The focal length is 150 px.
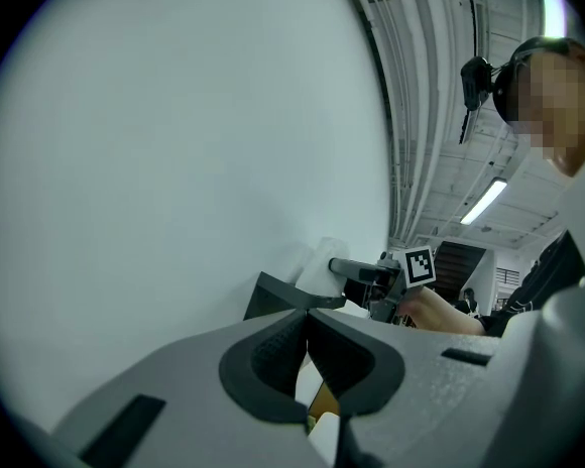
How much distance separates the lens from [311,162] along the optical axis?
0.875ft

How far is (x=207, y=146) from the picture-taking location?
127 mm

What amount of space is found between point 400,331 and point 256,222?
0.596ft

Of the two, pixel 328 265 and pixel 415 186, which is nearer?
pixel 328 265

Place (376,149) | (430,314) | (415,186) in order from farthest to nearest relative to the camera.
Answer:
(415,186) → (376,149) → (430,314)

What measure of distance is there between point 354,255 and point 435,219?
3.168 metres

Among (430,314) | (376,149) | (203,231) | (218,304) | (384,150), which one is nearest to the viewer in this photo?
(203,231)

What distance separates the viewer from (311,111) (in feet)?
0.780

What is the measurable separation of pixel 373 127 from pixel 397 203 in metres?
1.822

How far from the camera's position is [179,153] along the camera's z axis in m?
0.109

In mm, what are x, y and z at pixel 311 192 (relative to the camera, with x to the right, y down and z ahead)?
(35, -80, 282)

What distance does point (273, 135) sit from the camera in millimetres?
187

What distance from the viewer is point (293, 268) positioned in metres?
0.278

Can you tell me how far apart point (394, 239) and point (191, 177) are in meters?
4.403

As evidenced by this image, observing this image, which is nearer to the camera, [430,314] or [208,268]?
[208,268]

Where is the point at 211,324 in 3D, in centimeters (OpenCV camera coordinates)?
(-10.1, 11.0, 16.0)

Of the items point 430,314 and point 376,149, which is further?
point 376,149

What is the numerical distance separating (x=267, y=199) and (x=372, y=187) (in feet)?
2.534

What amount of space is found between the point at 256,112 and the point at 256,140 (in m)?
0.037

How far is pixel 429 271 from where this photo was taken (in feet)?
0.658

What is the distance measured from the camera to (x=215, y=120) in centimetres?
12.5

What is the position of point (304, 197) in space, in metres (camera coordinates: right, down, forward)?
(0.020, -0.066, 0.268)

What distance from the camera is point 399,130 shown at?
1118 millimetres
